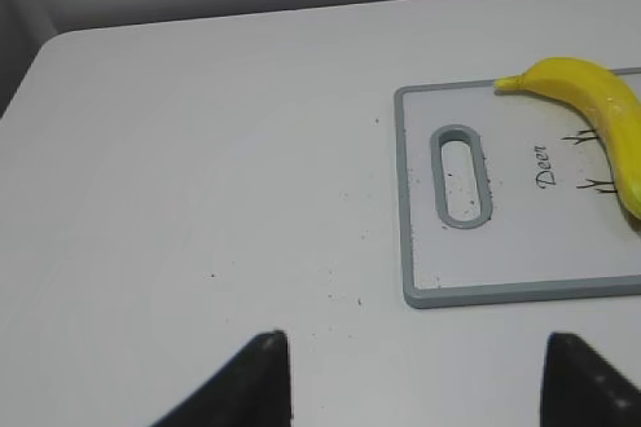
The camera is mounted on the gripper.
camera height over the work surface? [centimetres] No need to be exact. 35
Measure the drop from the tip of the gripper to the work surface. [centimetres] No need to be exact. 24
